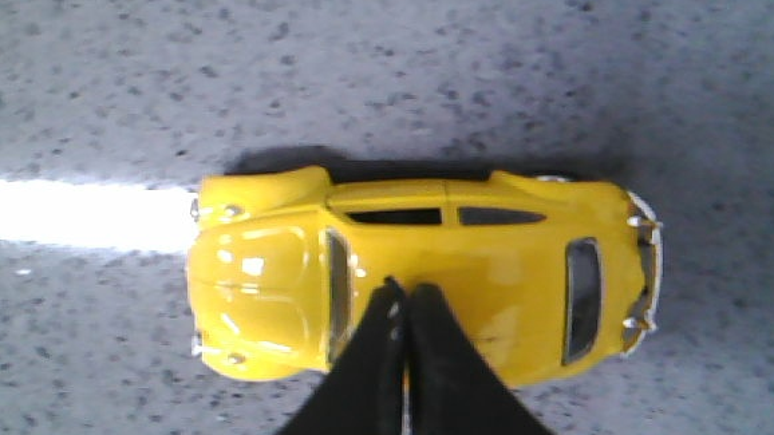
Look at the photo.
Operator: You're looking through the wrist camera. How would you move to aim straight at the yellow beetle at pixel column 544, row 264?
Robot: 2.7 centimeters right, then 0.4 centimeters up
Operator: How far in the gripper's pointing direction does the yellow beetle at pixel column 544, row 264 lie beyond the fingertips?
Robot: 1.8 centimeters
